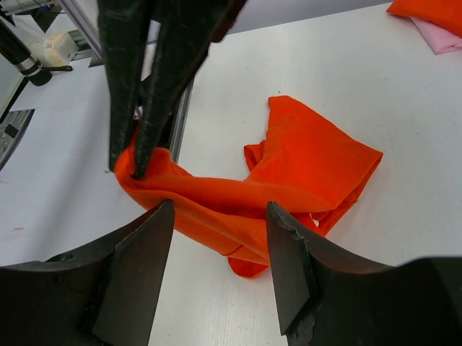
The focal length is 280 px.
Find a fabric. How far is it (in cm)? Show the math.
Position in the image: (443, 41)
Edges: (430, 45), (439, 27)
Span in the image = √((439 - 430)² + (45 - 27)²) = 20 px
Physical span ≈ 3.8 cm
Depth = focal length · physical span / span in the image = 280 · 3.8 / 20 = 53.2 cm
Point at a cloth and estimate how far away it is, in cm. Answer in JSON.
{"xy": [310, 169], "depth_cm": 44.7}
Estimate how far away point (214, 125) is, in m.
0.606
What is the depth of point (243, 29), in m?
0.802
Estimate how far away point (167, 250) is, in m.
0.138
